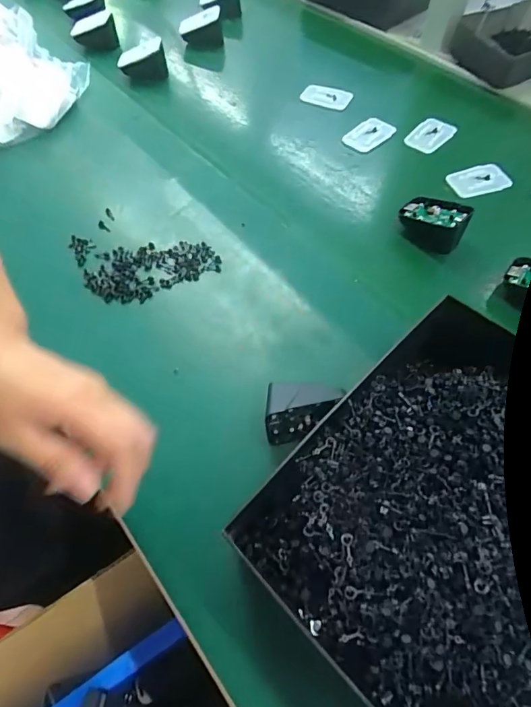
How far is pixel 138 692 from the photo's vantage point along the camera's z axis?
0.435 meters

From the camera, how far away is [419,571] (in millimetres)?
222

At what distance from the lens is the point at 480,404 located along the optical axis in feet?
0.919

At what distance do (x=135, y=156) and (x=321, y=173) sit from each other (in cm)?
24.8

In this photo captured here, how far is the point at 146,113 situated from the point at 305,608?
24.74 inches

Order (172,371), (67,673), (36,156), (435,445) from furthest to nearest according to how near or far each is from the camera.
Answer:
(36,156), (67,673), (172,371), (435,445)

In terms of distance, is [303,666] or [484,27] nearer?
[303,666]

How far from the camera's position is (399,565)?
227 mm

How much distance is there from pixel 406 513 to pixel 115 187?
47.0 centimetres

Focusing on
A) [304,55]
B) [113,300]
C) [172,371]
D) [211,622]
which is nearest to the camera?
[211,622]

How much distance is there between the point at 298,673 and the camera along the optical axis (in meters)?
0.291

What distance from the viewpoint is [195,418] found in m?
0.381

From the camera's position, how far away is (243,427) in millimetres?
373

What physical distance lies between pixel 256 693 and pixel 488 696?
0.473ft

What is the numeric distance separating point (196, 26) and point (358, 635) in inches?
30.67

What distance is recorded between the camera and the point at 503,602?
0.726ft

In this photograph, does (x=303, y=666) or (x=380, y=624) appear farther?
(x=303, y=666)

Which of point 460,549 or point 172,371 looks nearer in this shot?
point 460,549

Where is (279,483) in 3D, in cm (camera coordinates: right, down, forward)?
(0.9, 7.9, 27.2)

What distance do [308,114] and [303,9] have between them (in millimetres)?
271

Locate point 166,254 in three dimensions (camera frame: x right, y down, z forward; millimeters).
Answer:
(-104, -104, 467)

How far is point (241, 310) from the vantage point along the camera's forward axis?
1.412 ft

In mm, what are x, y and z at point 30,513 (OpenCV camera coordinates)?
(-216, 147, 409)
